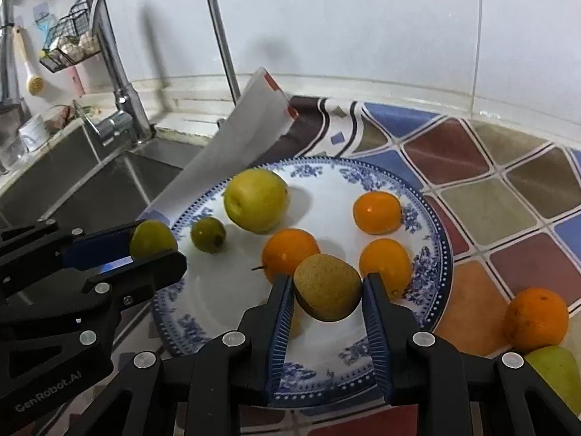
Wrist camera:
I'm about to grab the green apple at pixel [256, 196]. How wide is it? Answer: approximately 4.7 cm
What's the camera depth reading for the small green fruit at pixel [207, 233]? Answer: approximately 21.4 cm
Where along the depth axis is the green apple at pixel [256, 196], counting from the camera? Answer: approximately 21.1 cm
